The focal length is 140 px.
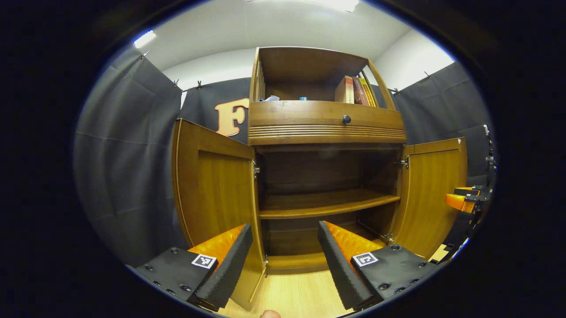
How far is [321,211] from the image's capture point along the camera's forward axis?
0.396 m

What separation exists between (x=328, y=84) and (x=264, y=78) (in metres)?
0.441

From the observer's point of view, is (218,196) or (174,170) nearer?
(174,170)

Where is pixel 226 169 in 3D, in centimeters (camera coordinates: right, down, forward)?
(-9.8, 1.8, 23.3)

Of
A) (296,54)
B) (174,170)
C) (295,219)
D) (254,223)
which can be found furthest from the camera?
(295,219)

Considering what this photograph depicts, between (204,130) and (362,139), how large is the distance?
0.418m

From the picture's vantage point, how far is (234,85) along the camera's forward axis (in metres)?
1.000

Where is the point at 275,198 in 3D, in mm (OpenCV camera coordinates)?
(-30, 193, 615)

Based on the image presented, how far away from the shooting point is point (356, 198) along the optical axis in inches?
19.54

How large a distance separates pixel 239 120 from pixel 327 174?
0.725 meters

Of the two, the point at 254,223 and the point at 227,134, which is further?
the point at 227,134

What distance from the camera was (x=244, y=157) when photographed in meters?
0.324

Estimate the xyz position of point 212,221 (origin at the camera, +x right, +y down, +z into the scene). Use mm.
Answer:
(-100, 99, 169)

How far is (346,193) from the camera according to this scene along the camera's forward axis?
0.619 m

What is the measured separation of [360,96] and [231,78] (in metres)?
1.112

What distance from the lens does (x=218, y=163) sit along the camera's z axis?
0.679 ft

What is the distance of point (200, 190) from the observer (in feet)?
0.503

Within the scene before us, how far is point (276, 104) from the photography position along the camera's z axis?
1.322ft

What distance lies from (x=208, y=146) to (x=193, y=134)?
0.119ft

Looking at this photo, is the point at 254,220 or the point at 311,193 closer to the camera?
the point at 254,220

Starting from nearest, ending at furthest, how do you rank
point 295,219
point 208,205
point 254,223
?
point 208,205
point 254,223
point 295,219

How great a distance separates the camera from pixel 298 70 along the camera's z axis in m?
0.682

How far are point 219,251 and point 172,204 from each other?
37.81 inches
